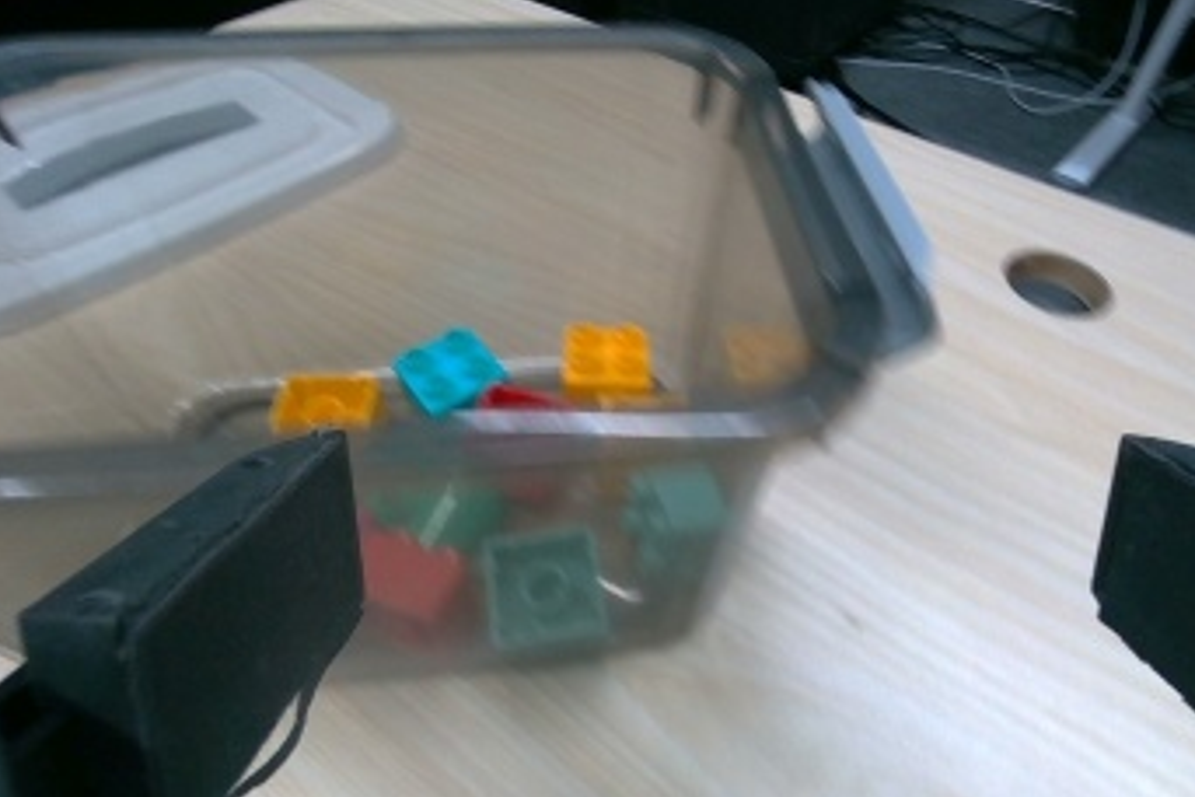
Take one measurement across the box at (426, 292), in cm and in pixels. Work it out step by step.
Physical span ≈ 18.9 cm
Opposite edges: (426, 33), (426, 669)
Span in the image = 669 − 33 = 636 px
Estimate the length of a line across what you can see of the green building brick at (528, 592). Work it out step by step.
Physical span ≈ 2.8 cm
Opposite edges: (486, 597), (597, 585)
Span in the image = √((597 − 486)² + (597 − 585)²) = 112 px
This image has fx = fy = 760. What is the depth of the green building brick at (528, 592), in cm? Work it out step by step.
Depth = focal length × physical span ÷ span in the image = 760 × 2.8 ÷ 112 = 19.0 cm
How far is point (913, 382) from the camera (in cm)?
31.6
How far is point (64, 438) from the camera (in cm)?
25.7
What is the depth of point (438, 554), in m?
0.164
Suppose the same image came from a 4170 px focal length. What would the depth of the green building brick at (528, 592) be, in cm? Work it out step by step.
Depth = focal length × physical span ÷ span in the image = 4170 × 2.8 ÷ 112 = 104.2 cm
